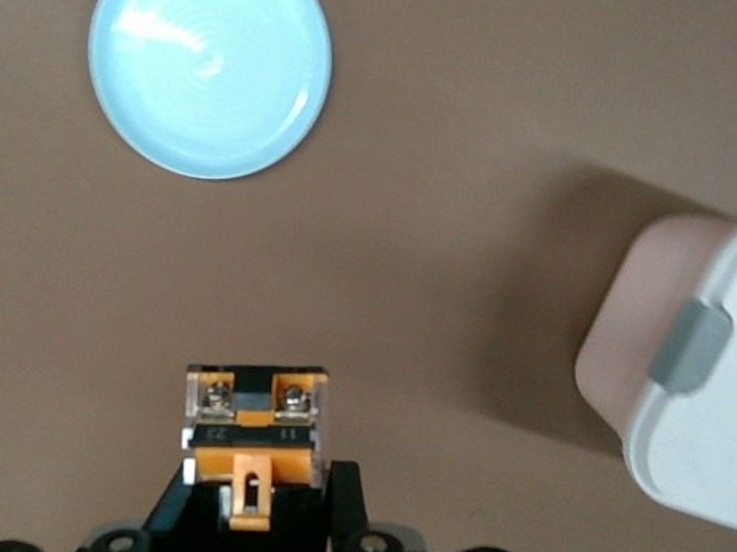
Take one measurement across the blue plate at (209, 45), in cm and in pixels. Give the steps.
Physical size ~ 18.7 cm
Edges: (90, 54), (329, 54)
Size in the image = 329 - 90 = 239 px
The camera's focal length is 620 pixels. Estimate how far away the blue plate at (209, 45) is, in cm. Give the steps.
Distance from the camera = focal length * physical size / size in the image = 620 * 18.7 / 239 = 48.5 cm
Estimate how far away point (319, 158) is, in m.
0.528
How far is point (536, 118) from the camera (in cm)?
53.3
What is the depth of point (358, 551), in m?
0.115
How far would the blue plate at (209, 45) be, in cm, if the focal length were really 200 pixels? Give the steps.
Distance from the camera = focal length * physical size / size in the image = 200 * 18.7 / 239 = 15.6 cm
